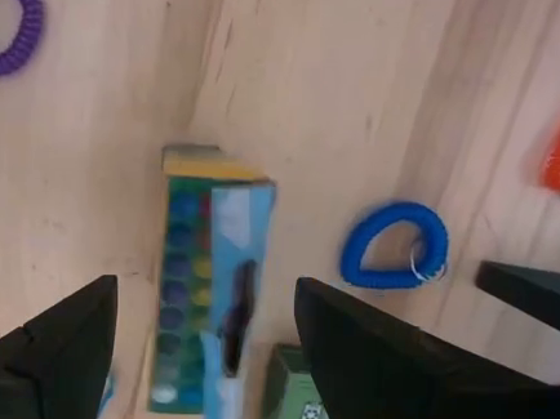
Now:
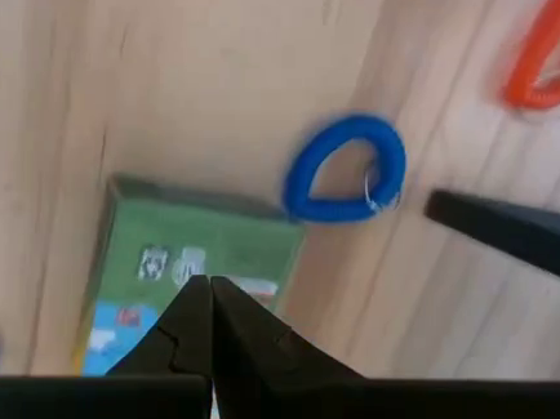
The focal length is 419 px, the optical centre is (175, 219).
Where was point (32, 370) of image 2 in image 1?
[137, 398]
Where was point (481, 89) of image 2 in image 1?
[521, 174]
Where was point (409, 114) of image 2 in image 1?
[450, 199]
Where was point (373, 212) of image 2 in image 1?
[420, 281]
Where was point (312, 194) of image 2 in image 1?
[363, 266]
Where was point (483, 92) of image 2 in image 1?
[523, 176]
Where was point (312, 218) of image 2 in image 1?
[365, 286]
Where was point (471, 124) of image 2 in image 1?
[514, 205]
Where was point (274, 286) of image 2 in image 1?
hidden
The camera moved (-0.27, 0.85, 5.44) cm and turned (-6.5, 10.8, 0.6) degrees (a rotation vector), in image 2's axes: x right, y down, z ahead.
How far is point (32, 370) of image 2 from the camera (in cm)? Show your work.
Same point in image 1: (137, 398)
Lens distortion: small
With the camera's turn undone = (137, 398) rotated by (6.5, -10.8, -0.6) degrees = (60, 350)
Parallax in x = 60 − 32 = 28 px
Pixels from centre = 60 − 175 = -115 px
Depth = (focal length × move right − pixels from centre × move ahead) / parallax = (419 × (-0.27) − (-115) × 5.44) / 28 = (-113.13 − (-625.6)) / 28 = 512.47 / 28 = 18.3 cm
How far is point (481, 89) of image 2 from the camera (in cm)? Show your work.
Same point in image 1: (521, 174)
Lens distortion: too large to triangulate
Estimated depth ≈ 19.1 cm
